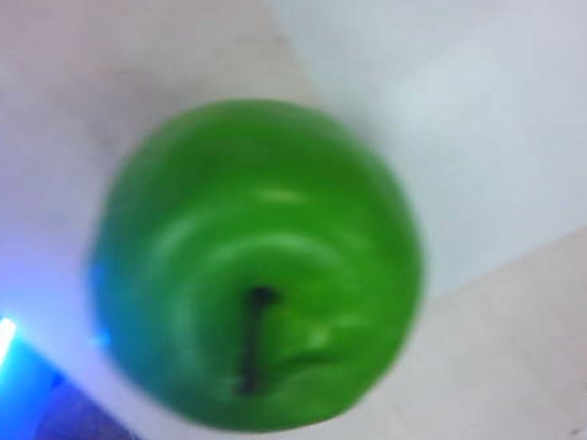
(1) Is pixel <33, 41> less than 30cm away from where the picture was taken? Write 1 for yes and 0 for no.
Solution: 1
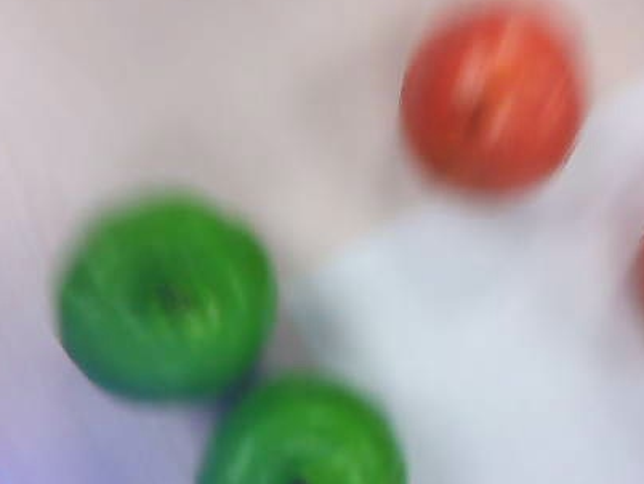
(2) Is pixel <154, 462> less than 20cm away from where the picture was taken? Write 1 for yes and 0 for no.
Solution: 0
